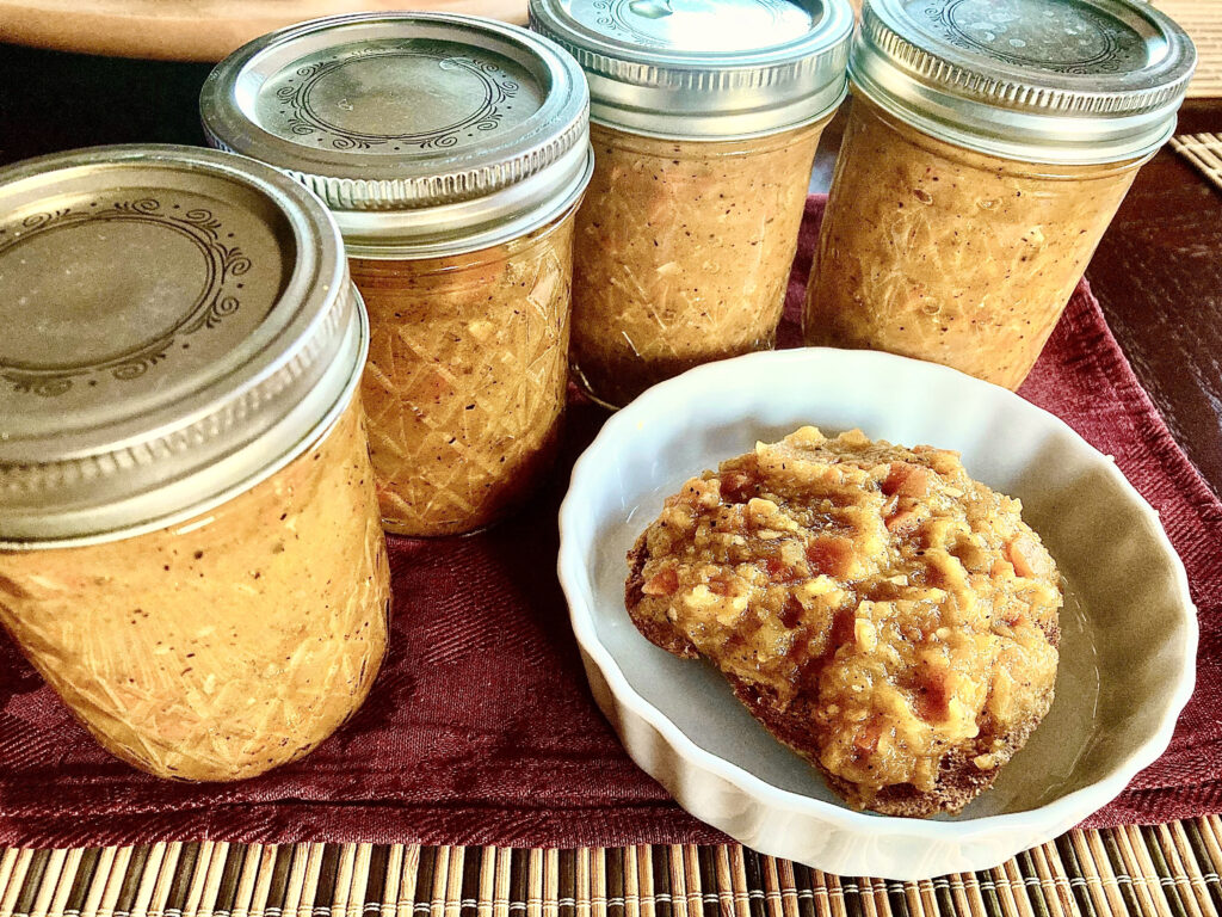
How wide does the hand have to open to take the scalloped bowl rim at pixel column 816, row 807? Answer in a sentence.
That'd be about 11.6 cm.
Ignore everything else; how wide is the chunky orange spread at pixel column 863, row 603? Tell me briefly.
Approximately 8.3 cm.
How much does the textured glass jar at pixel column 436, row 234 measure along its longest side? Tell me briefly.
Probably 10.1 cm.
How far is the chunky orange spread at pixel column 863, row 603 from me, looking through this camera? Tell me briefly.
Maybe 22.9 cm.
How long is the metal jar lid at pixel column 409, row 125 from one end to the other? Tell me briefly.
7.5 cm end to end.
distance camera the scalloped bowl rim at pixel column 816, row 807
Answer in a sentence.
It's roughly 21.3 cm from the lens.
